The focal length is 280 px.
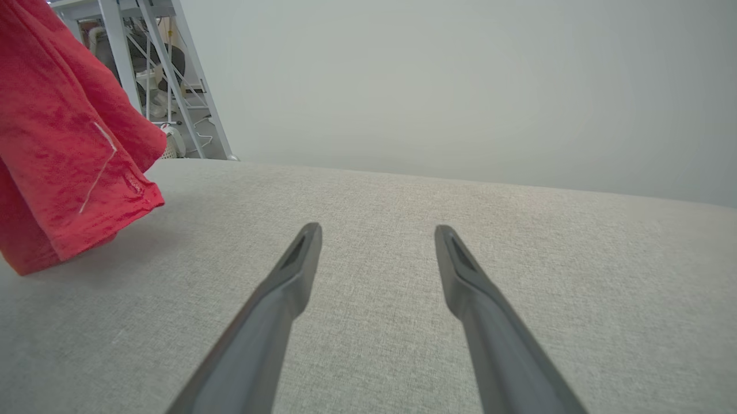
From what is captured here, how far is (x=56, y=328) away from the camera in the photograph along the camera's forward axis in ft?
0.69

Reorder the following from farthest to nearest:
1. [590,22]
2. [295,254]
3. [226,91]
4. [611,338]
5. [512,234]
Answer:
[226,91] → [590,22] → [512,234] → [611,338] → [295,254]

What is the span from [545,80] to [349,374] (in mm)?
484

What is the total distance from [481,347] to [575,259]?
223mm

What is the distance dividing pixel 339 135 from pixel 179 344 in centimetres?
49.7

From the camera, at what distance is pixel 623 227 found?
0.881 ft

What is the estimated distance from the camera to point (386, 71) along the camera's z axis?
508 mm

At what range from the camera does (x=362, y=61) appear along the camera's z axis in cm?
51.6

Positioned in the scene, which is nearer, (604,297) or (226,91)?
(604,297)

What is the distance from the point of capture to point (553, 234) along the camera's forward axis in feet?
0.86

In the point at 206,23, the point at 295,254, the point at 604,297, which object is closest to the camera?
the point at 295,254

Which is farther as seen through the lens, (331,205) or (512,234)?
(331,205)

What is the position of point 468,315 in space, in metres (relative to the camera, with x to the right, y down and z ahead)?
(0.027, 0.030, 0.076)

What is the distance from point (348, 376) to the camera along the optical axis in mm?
164

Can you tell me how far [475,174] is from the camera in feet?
1.80

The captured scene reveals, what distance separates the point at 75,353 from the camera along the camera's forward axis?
0.630ft

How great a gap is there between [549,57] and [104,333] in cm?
60.0

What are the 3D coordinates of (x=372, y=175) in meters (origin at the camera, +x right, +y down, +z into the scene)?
(0.008, -0.041, 0.381)

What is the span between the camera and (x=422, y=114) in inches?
20.68

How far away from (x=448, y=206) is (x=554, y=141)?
298 mm

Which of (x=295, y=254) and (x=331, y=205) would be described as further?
(x=331, y=205)

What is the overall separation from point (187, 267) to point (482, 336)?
0.872 ft

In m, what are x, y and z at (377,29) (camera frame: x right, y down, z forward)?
(0.019, -0.300, 0.477)
